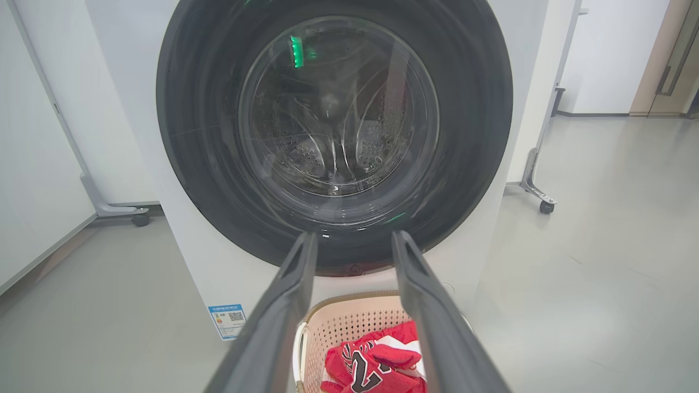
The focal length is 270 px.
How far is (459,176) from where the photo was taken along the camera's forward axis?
38.7 cm

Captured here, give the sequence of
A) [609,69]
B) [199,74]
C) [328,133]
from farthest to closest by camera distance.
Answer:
1. [609,69]
2. [328,133]
3. [199,74]

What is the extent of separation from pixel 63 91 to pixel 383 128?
1034mm

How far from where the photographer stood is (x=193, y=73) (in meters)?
0.284

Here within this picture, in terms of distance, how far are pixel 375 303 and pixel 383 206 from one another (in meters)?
0.200

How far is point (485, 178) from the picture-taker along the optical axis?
14.73 inches

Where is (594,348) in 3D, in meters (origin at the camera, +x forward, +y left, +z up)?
(0.545, -0.524, -0.300)

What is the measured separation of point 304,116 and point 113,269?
78.5 centimetres

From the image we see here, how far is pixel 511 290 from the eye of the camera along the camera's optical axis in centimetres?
70.0

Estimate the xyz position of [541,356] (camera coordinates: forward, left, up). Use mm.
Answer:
(543, -400, -309)

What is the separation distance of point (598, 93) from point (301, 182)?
9.533ft

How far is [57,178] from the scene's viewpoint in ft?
2.602

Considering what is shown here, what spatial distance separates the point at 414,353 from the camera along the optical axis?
0.410 metres

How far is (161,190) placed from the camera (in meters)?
0.377

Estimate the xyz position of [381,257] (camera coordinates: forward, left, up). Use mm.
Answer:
(443, -51, -81)

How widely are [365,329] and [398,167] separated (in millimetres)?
328

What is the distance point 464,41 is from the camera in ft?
1.000

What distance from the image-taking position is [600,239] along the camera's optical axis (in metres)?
0.874

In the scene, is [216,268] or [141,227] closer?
[216,268]

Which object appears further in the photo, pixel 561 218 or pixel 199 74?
pixel 561 218

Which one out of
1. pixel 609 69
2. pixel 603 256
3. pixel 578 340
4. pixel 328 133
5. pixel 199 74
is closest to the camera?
pixel 199 74

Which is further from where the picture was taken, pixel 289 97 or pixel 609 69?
pixel 609 69

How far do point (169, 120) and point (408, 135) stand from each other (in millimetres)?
314
